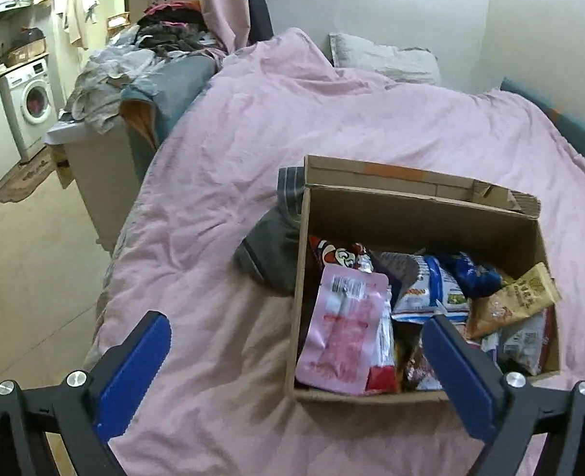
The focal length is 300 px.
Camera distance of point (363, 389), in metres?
0.214 metres.

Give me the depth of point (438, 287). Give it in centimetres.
26.6 centimetres.

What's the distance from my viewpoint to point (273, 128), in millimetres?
632 millimetres.

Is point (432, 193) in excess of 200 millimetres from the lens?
Yes.

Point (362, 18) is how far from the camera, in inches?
48.8 inches.

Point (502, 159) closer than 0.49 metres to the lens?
No.

